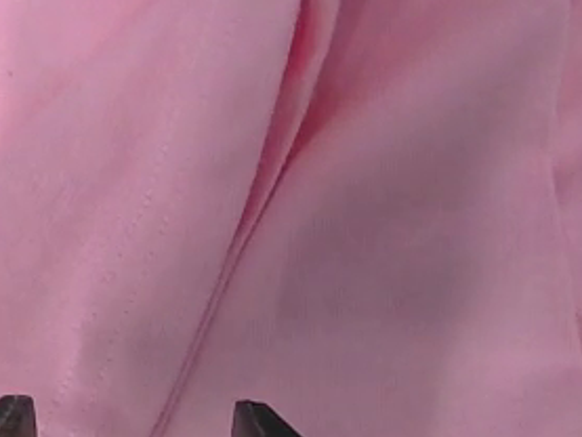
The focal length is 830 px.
What's the camera's distance to point (19,45)? Roughly is fine. Write numbers in words.
One hundred eighty-four millimetres.
What's the camera's distance to point (251,234)? Roughly is fine. Write numbers in words.
One hundred seventy-six millimetres.
What's the camera's distance to point (219,141)? Roughly is fine. Write numbers in words.
One hundred seventy-six millimetres.
What's the camera's distance to point (316,200)? Roughly is fine. Write numbers in words.
One hundred seventy-three millimetres.
What's the camera's distance to point (158,257)? Roughly is fine. Write numbers in words.
One hundred seventy-nine millimetres.
What's the camera's distance to point (219,429)? Roughly is fine. Write numbers in words.
One hundred seventy-eight millimetres.
Let me know whether point (291,324) is farther from the camera than 400 millimetres. Answer yes or no.
No.
how far apart point (316,200) and point (291,324)
Roughly is fine. Write numbers in words.
Twenty-six millimetres.
